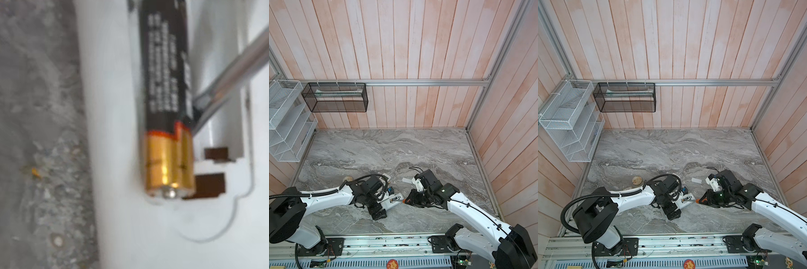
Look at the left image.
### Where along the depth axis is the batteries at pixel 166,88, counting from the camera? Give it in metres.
Looks like 0.080 m.

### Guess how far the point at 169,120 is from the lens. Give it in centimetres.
I'd estimate 7.8 cm.

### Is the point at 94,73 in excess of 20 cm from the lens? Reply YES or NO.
NO

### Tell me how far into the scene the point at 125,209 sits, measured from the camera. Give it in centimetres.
Approximately 8.5 cm.

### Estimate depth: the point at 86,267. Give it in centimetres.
10.4 cm from the camera.

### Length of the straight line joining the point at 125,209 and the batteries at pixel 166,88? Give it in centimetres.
Around 2.6 cm.

